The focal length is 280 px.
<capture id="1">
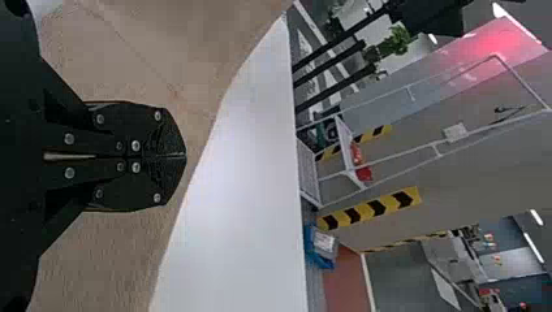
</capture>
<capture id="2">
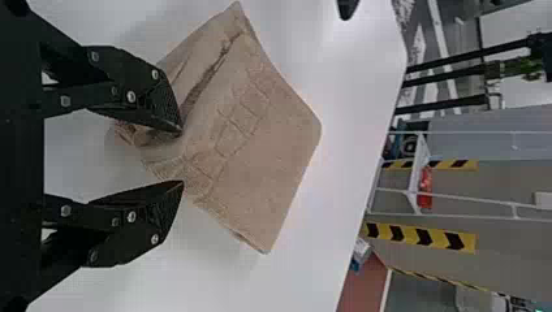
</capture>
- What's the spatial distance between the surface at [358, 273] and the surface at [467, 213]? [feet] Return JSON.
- {"answer_ft": 3.2}
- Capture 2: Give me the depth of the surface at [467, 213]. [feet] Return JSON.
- {"answer_ft": 6.3}
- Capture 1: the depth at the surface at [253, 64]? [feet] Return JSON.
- {"answer_ft": 1.7}
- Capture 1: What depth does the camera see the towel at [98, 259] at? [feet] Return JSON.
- {"answer_ft": 0.7}
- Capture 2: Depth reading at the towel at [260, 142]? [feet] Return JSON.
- {"answer_ft": 1.0}
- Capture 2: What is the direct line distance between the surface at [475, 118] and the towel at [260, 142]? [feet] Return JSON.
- {"answer_ft": 8.8}
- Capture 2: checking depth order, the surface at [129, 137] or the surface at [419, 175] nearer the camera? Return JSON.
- {"answer": "surface at [129, 137]"}
